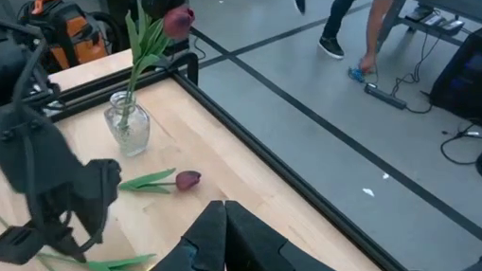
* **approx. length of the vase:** 5.0 inches
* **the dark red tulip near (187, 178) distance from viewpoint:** 21.7 inches
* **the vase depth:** 21.7 inches
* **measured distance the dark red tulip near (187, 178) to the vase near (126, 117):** 6.2 inches
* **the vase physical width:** 2.8 inches
